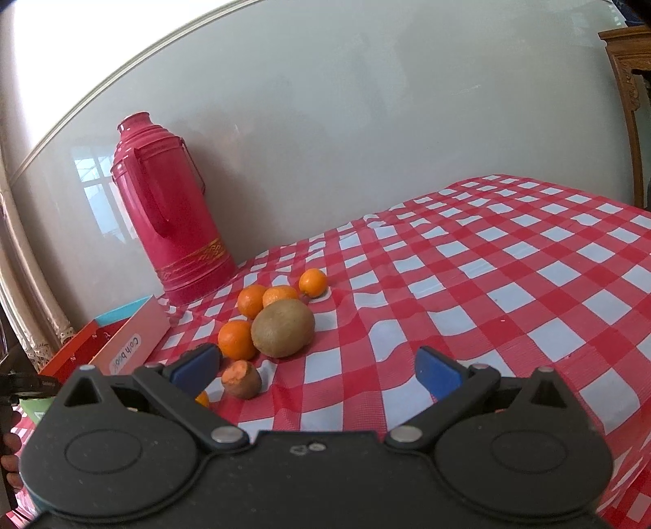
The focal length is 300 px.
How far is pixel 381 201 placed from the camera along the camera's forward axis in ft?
1.936

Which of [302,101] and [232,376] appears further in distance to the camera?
[302,101]

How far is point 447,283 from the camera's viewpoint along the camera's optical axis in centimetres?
26.6

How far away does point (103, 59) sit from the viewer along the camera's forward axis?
0.453 metres

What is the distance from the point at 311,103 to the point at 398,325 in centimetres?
48.3

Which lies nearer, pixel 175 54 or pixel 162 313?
pixel 162 313

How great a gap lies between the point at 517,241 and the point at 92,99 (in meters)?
0.887

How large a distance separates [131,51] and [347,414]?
0.808 meters

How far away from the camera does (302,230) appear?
61.2cm

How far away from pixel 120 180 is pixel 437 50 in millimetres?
668

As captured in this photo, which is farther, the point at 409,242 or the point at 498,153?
the point at 498,153

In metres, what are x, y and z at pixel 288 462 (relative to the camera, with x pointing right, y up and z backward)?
(-0.005, -0.035, -0.049)

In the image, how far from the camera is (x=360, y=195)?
58.6 cm

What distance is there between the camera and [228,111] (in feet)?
1.719

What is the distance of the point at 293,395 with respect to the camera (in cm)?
21.0

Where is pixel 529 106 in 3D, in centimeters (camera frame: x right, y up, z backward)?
(49.3, 39.7, -49.4)

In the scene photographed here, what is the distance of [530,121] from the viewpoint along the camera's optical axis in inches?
20.00

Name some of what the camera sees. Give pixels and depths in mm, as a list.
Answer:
- brown kiwi (283, 328): 242 mm
- checked bench (509, 285): 220 mm
- red flask (171, 212): 449 mm
